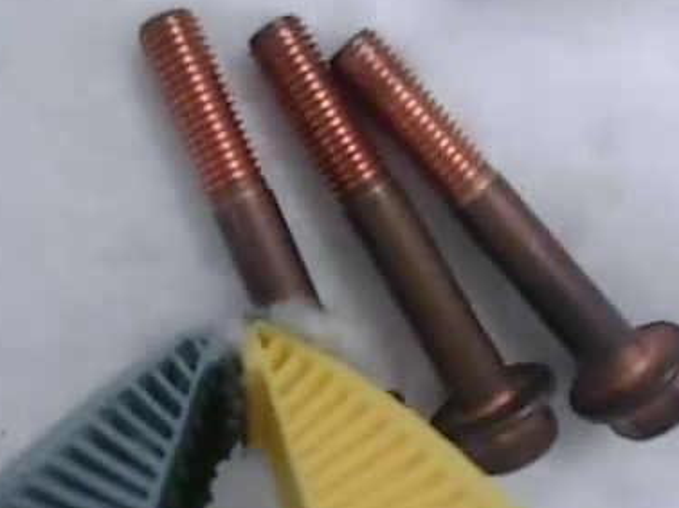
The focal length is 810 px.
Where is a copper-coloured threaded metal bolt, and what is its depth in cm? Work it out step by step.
Pixel: (215, 163)
Edges: (160, 13), (285, 299)
Apparent size = √((285 - 160)² + (299 - 13)²) = 312 px
Physical size ≈ 4.6 cm
Distance from the camera = focal length × physical size / apparent size = 810 × 4.6 / 312 = 11.9 cm
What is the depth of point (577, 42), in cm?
13.3
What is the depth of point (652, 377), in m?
0.121
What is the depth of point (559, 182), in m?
0.133
